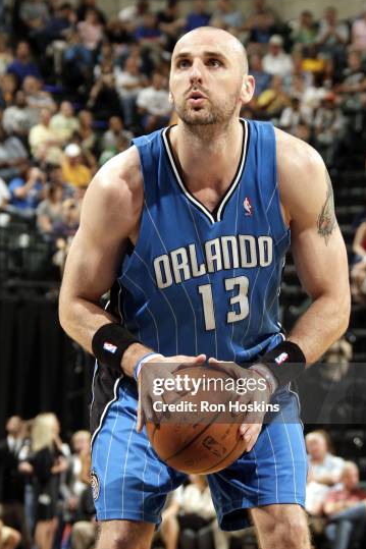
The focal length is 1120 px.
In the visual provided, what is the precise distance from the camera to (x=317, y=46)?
56.3 feet

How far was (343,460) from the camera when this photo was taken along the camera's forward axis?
975 cm

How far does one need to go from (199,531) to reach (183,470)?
6681 millimetres

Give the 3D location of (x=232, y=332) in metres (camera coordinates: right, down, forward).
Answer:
(0.18, 0.21, 4.03)

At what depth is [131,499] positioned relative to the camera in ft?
12.4

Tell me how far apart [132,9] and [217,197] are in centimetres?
1567

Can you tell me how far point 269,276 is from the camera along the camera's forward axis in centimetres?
405

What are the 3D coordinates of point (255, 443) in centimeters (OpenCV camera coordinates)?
(25, 59, 388)

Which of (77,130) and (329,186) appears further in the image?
(77,130)

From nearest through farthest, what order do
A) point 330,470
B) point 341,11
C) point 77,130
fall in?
point 330,470 < point 77,130 < point 341,11

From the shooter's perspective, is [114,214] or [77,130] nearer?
[114,214]

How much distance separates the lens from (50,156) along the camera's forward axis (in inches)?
573

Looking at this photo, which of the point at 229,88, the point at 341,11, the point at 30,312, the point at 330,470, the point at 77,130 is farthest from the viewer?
the point at 341,11

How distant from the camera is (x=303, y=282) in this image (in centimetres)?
411

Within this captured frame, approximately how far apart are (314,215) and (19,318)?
772cm

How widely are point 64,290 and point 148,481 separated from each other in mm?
747

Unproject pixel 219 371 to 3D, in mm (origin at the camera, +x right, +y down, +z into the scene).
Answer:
(116, 307, 3535)

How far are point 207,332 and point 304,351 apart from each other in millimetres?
361

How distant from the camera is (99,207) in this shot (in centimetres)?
392

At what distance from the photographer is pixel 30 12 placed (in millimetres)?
18603

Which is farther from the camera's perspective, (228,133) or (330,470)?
(330,470)

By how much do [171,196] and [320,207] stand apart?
540 millimetres

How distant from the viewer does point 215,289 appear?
4.00 metres
